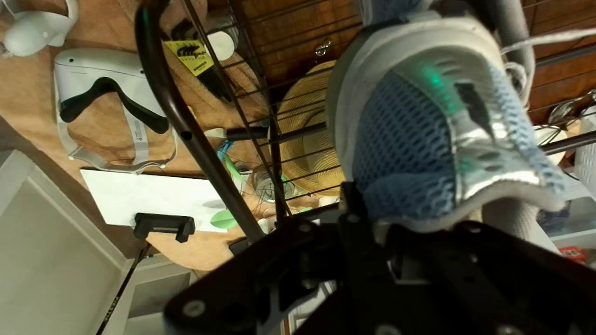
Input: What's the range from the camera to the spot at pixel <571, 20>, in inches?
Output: 24.9 inches
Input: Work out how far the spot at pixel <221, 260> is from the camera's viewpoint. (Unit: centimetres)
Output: 101.6 centimetres
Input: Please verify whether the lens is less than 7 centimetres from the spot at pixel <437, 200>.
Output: Nope
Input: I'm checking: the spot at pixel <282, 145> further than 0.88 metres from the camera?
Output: Nope
